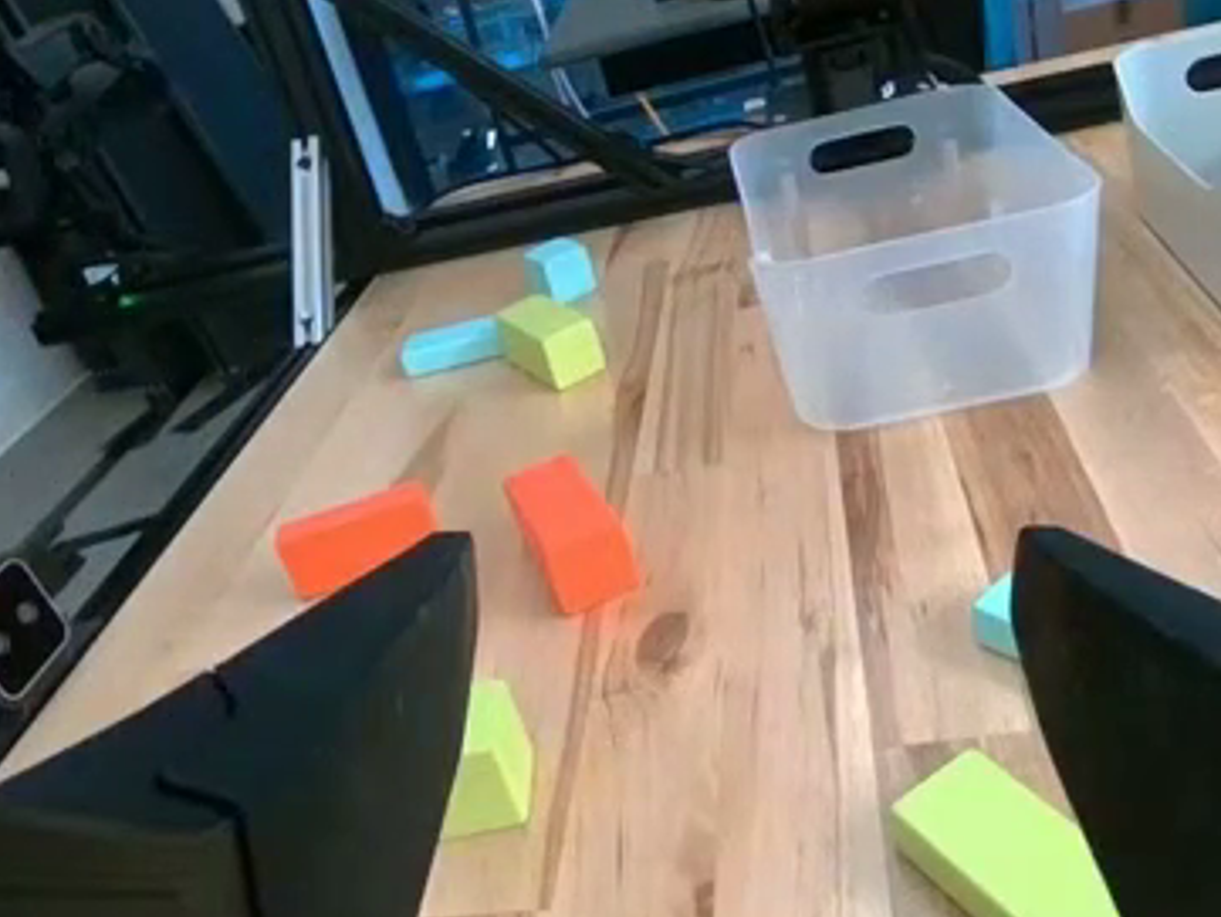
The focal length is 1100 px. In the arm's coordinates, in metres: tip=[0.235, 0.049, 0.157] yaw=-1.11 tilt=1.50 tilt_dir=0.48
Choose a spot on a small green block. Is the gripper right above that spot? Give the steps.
Small green block: at (492, 786)
Spot straight below the gripper: below the image
Offset right in the image ≈ -0.097 m
Offset up in the image ≈ 0.142 m
Image right, in the arm's axes = (cos(yaw), sin(yaw)) = (cos(-1.11), sin(-1.11)) = (0.445, -0.896)
Image up, in the arm's axes = (-sin(yaw), cos(yaw)) = (0.896, 0.445)
Move = offset right × image right + offset up × image up = -0.097 × (0.445, -0.896) + 0.142 × (0.896, 0.445) = (0.084, 0.150) m
New position = tip + move = (0.235, 0.049) + (0.084, 0.150) = (0.319, 0.199) m
Length of the move = √(0.084² + 0.150²) = 0.172 m
Lined up (within 0.02 m)? 0.172 ≥ 0.02, so no
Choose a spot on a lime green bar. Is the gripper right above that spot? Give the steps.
Lime green bar: at (989, 840)
Spot straight below the gripper: below the image
Offset right in the image ≈ 0.032 m
Offset up in the image ≈ 0.099 m
Image right, in the arm's axes = (cos(yaw), sin(yaw)) = (cos(-1.11), sin(-1.11)) = (0.445, -0.896)
Image up, in the arm's axes = (-sin(yaw), cos(yaw)) = (0.896, 0.445)
Move = offset right × image right + offset up × image up = 0.032 × (0.445, -0.896) + 0.099 × (0.896, 0.445) = (0.103, 0.015) m
New position = tip + move = (0.235, 0.049) + (0.103, 0.015) = (0.338, 0.064) m
Length of the move = √(0.103² + 0.015²) = 0.104 m
Lined up (within 0.02 m)? 0.104 ≥ 0.02, so no
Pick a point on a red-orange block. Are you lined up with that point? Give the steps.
Red-orange block: at (569, 519)
Spot straight below the gripper: below the image
Offset right in the image ≈ -0.079 m
Offset up in the image ≈ 0.253 m
Image right, in the arm's axes = (cos(yaw), sin(yaw)) = (cos(-1.11), sin(-1.11)) = (0.445, -0.896)
Image up, in the arm's axes = (-sin(yaw), cos(yaw)) = (0.896, 0.445)
Move = offset right × image right + offset up × image up = -0.079 × (0.445, -0.896) + 0.253 × (0.896, 0.445) = (0.192, 0.183) m
New position = tip + move = (0.235, 0.049) + (0.192, 0.183) = (0.427, 0.232) m
Length of the move = √(0.192² + 0.183²) = 0.265 m
Lined up (within 0.02 m)? 0.265 ≥ 0.02, so no
